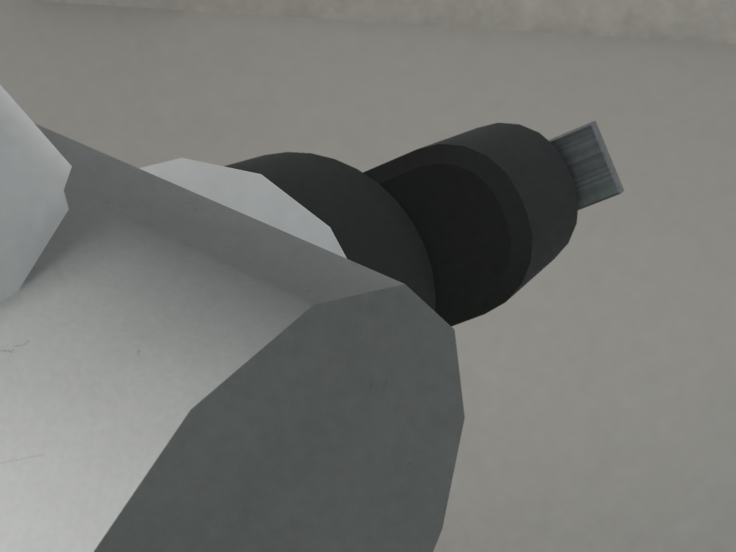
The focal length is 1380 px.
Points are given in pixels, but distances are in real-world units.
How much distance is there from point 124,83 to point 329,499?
2860mm

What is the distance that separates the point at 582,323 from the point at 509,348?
14.4 cm

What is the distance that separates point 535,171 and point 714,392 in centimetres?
195.8

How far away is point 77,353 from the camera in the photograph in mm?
152

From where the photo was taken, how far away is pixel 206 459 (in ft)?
0.498

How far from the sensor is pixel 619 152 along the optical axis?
277.1 cm

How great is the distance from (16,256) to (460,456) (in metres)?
1.947

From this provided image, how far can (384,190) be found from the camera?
1.000 feet

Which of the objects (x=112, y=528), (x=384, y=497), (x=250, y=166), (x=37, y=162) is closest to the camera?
(x=112, y=528)

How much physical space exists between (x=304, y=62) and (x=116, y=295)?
9.609 feet

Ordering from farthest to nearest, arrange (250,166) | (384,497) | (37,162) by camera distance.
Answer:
(250,166), (384,497), (37,162)

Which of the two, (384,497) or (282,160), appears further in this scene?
(282,160)

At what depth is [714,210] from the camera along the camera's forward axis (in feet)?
8.561

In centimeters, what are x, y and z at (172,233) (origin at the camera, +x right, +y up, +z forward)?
(-2.4, 0.5, 17.2)

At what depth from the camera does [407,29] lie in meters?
3.177

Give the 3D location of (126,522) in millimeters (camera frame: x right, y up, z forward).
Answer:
(-25, -26, 143)

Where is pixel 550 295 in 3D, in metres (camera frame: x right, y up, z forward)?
(0.317, -0.033, 2.397)

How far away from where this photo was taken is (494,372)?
2.233m

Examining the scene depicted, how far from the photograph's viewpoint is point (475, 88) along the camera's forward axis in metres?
2.965

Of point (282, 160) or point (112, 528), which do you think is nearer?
point (112, 528)

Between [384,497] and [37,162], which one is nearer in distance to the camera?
[37,162]

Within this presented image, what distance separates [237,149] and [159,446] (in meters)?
2.640

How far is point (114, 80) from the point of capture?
2.970 metres
